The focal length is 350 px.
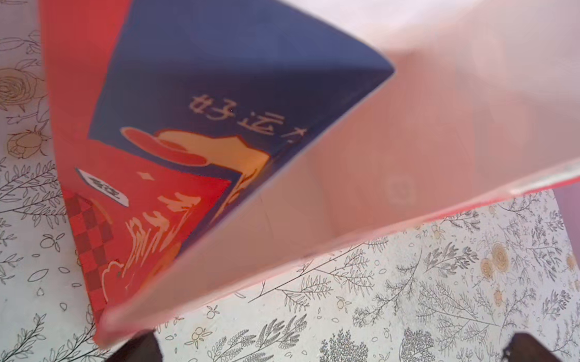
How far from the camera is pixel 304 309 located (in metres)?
0.328

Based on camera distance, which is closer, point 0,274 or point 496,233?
point 0,274

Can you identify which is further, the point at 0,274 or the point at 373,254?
the point at 373,254

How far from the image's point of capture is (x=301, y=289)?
33.1 cm

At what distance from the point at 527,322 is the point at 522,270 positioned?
0.219ft

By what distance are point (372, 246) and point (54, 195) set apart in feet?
0.907

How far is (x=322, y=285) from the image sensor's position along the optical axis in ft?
1.117

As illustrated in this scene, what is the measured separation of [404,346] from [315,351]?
10.7cm

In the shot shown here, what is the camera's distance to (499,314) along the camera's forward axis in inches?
17.44

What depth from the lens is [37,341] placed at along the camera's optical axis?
0.817 ft

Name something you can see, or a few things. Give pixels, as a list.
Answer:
- bag [397,39]

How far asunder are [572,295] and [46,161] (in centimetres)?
72.5

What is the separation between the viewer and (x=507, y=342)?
439 millimetres

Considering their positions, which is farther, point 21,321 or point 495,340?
point 495,340

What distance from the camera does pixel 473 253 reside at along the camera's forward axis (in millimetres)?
447

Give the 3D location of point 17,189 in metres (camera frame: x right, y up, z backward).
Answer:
(-0.175, -0.003, -0.261)

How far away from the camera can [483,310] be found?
0.431 meters

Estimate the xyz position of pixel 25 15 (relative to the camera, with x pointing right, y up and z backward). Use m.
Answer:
(-0.193, 0.117, -0.284)
